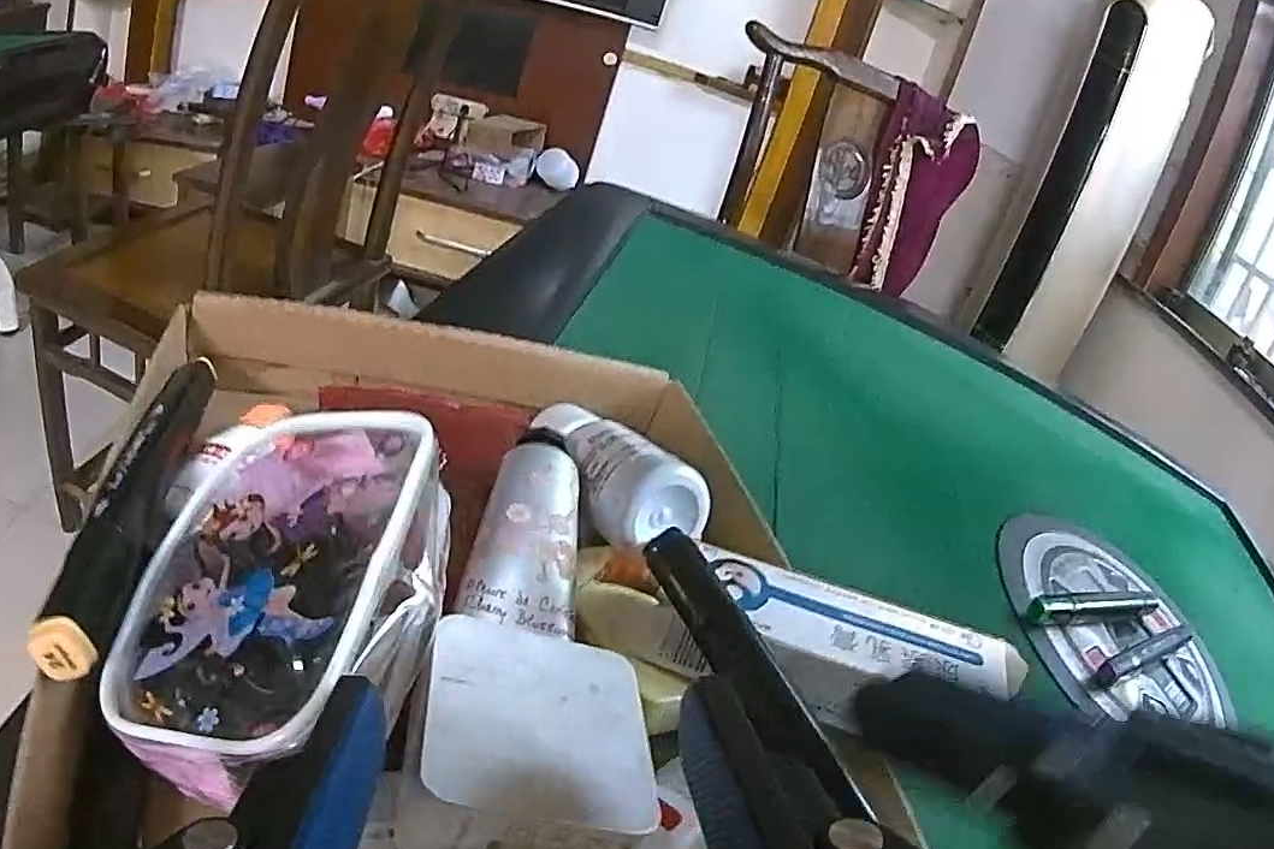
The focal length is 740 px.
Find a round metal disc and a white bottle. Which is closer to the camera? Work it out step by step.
Round metal disc: pixel (1040, 551), depth ≈ 37.7 cm
White bottle: pixel (645, 491), depth ≈ 21.3 cm
Comparison: 21.3 < 37.7
Closer: white bottle
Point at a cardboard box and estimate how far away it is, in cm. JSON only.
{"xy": [284, 355], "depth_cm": 26.7}
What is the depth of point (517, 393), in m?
0.294
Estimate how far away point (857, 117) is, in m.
1.030
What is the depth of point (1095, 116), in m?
1.318
